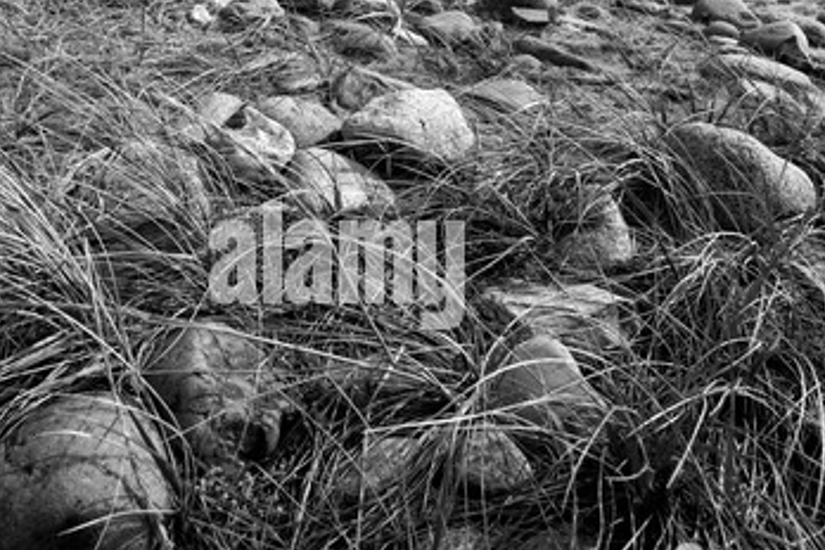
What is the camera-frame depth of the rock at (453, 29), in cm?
345.3
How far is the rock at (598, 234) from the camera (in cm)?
233.8
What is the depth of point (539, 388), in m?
1.822
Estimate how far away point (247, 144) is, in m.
2.449
